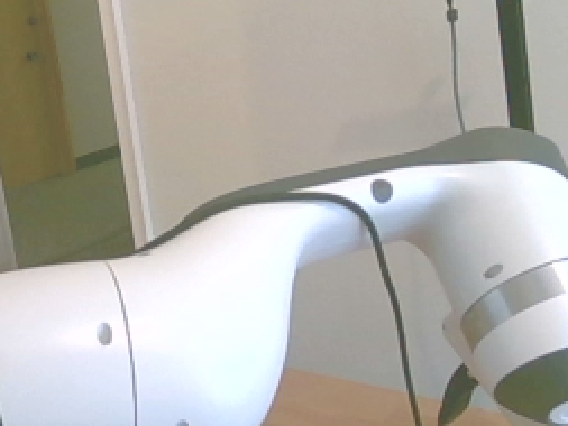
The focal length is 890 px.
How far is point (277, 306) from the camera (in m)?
0.420
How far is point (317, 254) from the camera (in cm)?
51.3
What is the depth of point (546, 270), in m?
0.479
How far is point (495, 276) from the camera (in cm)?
49.2
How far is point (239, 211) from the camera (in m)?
0.461
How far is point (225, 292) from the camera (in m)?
0.408
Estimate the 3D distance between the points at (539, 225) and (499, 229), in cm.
2.1
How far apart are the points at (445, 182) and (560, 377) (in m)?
0.125
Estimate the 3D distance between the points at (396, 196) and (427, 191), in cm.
2.3
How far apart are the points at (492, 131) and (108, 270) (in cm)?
25.6
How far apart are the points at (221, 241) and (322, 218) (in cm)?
7.4
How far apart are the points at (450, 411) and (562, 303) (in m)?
0.299
